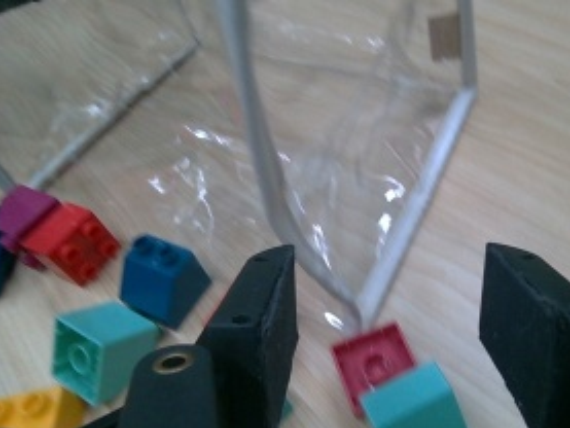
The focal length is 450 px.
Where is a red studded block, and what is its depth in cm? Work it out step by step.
Position in the image: (70, 241)
Edge pixels: (45, 218), (97, 270)
Size in the image = √((97 − 45)² + (270 − 218)²) = 74 px
Real size ≈ 3.7 cm
Distance from the camera = focal length × real size ÷ size in the image = 450 × 3.7 ÷ 74 = 22.5 cm
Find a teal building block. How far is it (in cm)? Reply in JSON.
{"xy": [410, 406], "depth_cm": 15.5}
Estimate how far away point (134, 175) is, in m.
0.292
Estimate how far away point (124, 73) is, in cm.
37.1
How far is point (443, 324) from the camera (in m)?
0.208
